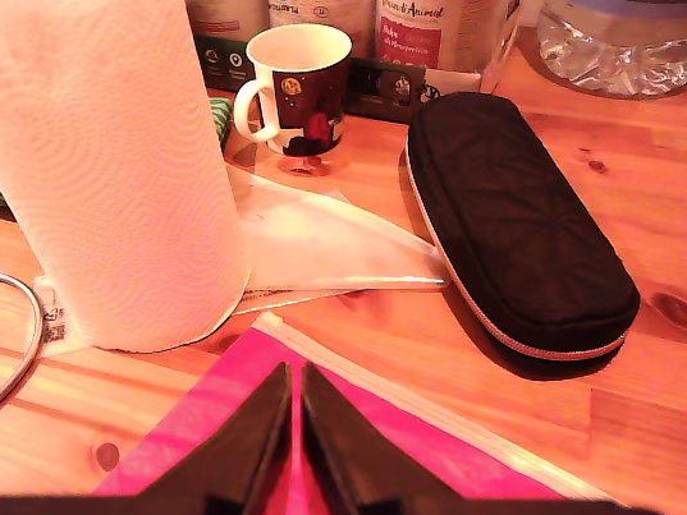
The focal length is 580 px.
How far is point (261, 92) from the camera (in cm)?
44.7
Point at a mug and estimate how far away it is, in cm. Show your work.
Location: (298, 58)
Edges: (284, 152), (298, 25)
Span in pixels = sqrt((298 - 284)**2 + (152 - 25)**2) = 128 px
Physical span ~ 10.7 cm
Depth = focal length * physical span / span in pixels = 580 * 10.7 / 128 = 48.5 cm
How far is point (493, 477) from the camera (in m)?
0.28
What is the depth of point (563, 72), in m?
0.55
